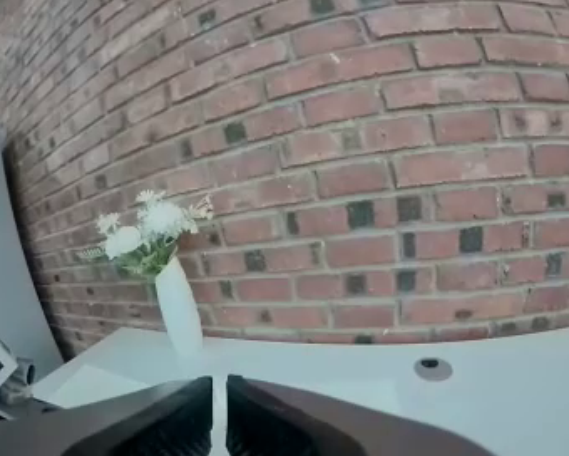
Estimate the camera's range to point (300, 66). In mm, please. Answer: 384
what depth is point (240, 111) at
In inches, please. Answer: 16.4
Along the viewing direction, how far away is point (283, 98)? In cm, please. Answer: 40.1
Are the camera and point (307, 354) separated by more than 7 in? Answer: yes
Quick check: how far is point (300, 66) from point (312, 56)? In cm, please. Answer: 2.5
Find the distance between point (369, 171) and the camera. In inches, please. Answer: 15.7
